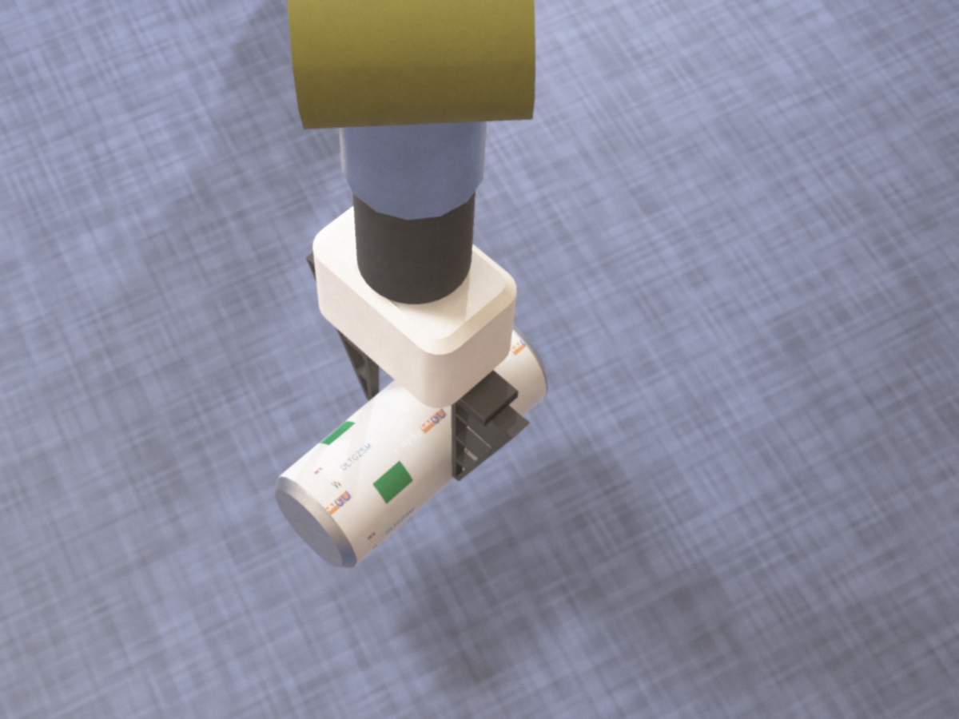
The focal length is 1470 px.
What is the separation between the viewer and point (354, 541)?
646 mm

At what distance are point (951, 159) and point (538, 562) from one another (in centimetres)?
35.9

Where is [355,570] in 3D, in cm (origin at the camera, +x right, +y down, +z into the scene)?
(-6.5, 11.1, 76.8)

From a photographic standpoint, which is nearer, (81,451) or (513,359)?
(513,359)

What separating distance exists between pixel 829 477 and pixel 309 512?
302mm

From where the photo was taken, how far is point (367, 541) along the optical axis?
0.652m

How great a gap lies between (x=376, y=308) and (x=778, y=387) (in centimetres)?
33.1

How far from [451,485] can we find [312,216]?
0.190 m

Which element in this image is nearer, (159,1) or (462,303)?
(462,303)

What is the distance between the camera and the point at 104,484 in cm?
79.0

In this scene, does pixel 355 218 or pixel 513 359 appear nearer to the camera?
pixel 355 218

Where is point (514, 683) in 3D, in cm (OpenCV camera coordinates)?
(1.8, 16.4, 74.1)

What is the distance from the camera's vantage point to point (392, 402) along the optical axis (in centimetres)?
67.0

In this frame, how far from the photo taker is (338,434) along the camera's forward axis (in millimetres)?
665

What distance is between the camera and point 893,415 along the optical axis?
0.808m

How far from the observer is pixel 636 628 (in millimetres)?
754

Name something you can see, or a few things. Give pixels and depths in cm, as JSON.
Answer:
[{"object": "can", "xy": [386, 464], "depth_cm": 65.3}]

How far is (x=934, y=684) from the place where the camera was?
74.0cm
